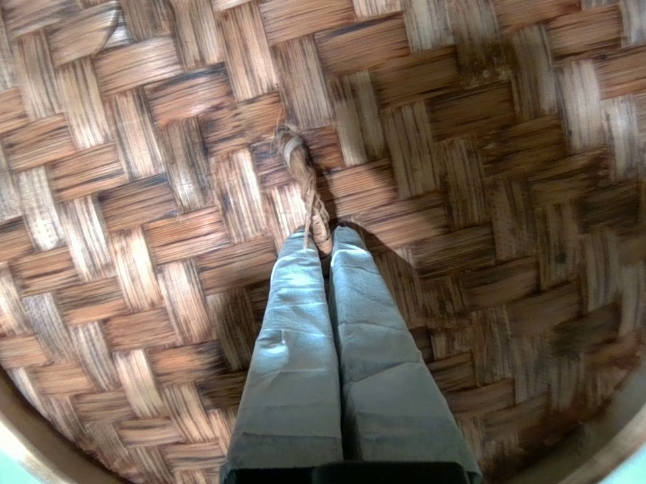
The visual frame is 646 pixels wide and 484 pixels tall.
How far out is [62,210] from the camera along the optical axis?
0.132m

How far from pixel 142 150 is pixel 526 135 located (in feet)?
0.372

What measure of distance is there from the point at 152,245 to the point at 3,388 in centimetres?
8.0

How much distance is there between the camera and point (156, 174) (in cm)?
12.9

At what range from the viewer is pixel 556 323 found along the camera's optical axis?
0.147 m

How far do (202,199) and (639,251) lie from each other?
0.455 feet

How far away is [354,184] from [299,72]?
1.40 inches

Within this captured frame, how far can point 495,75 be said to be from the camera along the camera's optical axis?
127 millimetres

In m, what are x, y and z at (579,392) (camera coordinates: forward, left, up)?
(0.156, -0.087, -0.052)

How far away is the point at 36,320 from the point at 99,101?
0.255ft

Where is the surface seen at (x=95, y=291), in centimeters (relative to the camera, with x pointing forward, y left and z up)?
(13.7, 7.5, -1.6)

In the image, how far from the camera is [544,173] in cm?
13.4

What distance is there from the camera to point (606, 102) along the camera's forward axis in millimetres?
134

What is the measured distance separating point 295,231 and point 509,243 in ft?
0.214

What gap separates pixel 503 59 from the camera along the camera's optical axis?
0.127m

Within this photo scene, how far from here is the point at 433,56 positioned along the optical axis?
0.409ft

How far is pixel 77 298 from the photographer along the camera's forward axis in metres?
0.138

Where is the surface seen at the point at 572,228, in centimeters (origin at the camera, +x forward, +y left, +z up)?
(14.0, -7.6, 0.4)
